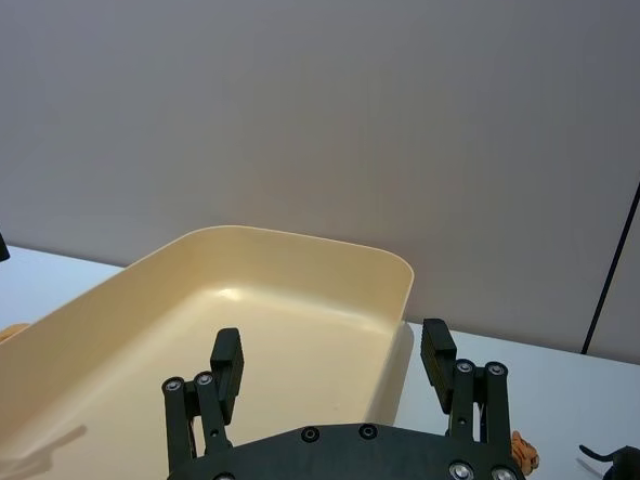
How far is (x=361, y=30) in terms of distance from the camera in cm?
35.2

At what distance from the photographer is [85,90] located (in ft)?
1.521

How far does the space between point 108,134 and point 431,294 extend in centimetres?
39.4

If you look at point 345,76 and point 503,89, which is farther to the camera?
point 345,76

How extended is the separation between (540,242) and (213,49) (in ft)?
1.137

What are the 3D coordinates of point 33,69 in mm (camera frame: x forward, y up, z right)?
(473, 189, -318)

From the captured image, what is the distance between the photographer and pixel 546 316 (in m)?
0.403

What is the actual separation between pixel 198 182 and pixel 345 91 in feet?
0.634

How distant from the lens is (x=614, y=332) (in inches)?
15.23

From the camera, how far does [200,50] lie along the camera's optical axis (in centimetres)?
40.3

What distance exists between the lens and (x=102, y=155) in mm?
495

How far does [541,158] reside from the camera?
1.142ft

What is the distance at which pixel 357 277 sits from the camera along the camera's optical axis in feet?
1.441

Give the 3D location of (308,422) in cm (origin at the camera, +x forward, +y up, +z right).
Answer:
(32.8, -14.1, -0.9)

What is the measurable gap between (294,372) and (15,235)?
1.580 ft

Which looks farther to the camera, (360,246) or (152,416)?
(360,246)

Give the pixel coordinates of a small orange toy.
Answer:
(526, 454)

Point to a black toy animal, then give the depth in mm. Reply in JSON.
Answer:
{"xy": [625, 474], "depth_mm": 243}

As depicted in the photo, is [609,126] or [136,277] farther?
[136,277]
